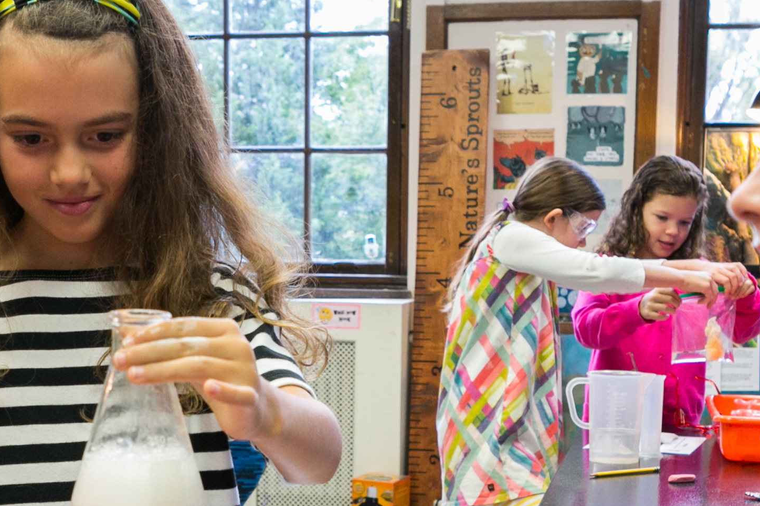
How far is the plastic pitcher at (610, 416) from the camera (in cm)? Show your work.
Edges: (614, 370), (614, 473)
Real size: about 20.8 cm
Apparent size = 473 - 370 = 103 px
Focal length: about 1360 px
Distance = focal length * real size / apparent size = 1360 * 20.8 / 103 = 274.6 cm
